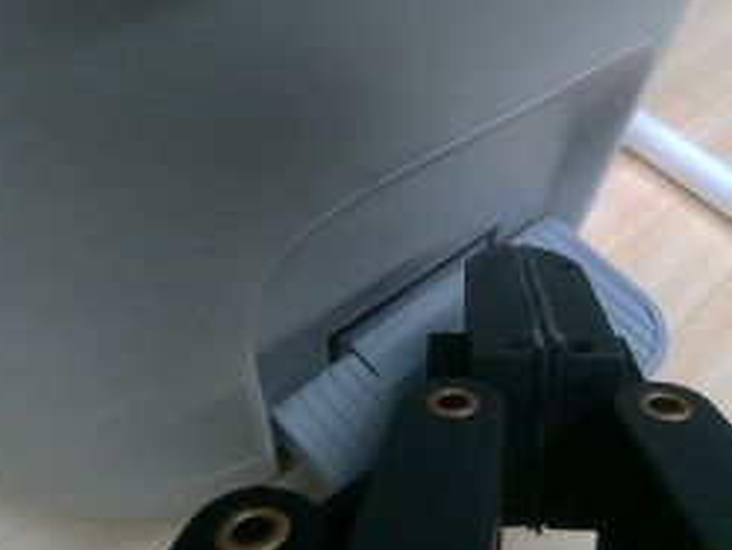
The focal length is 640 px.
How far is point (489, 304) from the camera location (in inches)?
3.33

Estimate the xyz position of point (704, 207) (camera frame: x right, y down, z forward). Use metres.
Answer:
(0.096, -0.019, 0.170)

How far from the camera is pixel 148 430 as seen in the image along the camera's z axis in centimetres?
8.5

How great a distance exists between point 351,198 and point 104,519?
7.9 centimetres

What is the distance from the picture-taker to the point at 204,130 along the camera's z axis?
5.1 cm

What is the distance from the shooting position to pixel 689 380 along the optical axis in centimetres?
13.7

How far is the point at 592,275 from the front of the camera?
0.355 feet

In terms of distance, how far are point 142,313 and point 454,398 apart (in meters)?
0.033

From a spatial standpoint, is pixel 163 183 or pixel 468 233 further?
pixel 468 233

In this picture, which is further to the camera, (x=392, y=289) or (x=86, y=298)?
(x=392, y=289)

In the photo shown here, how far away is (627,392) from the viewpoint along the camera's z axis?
6.9cm

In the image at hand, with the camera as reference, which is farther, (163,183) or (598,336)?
(598,336)

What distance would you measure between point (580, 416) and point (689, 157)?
0.128 m

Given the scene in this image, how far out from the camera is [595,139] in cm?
11.4

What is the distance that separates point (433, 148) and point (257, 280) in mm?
23

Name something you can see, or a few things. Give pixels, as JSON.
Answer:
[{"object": "ribbed grey foot pedal", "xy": [610, 292]}]

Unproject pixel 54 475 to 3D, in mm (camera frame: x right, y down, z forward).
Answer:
(-41, 27, 93)

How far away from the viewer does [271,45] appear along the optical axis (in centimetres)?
4.8
